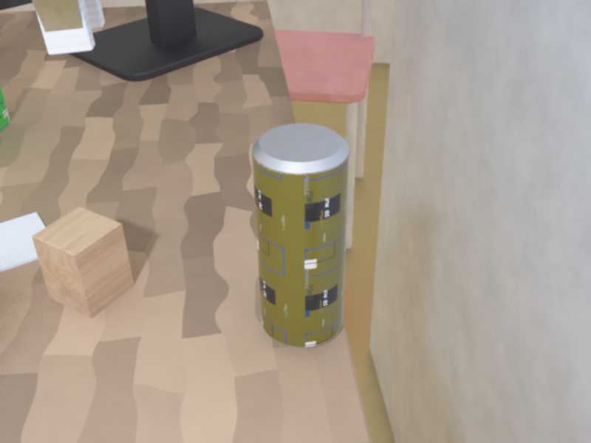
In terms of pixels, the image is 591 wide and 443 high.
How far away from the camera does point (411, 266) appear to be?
42.21 inches

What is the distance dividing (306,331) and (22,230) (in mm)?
259

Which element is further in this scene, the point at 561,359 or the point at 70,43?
the point at 561,359

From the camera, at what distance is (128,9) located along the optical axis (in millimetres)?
996

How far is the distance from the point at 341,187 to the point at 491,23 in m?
0.405

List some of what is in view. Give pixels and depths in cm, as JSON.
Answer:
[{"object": "can", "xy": [301, 231], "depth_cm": 35.9}, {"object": "monitor", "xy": [164, 39], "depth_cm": 82.9}]

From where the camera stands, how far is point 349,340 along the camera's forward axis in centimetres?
152.0

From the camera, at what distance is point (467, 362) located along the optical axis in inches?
32.36

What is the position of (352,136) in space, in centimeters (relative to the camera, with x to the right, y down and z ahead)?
(13.8, -20.6, 161.0)

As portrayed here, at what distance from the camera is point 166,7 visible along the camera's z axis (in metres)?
0.813

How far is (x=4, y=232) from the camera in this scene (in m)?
0.519

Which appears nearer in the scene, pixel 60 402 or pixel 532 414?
pixel 60 402

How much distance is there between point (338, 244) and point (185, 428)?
0.134 metres

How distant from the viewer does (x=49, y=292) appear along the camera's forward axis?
0.454 m

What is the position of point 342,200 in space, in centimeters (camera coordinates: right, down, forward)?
(2.6, -1.2, 36.3)

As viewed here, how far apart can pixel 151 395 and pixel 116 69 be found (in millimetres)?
494

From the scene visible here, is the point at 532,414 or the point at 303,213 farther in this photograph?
the point at 532,414

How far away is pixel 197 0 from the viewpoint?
2890mm
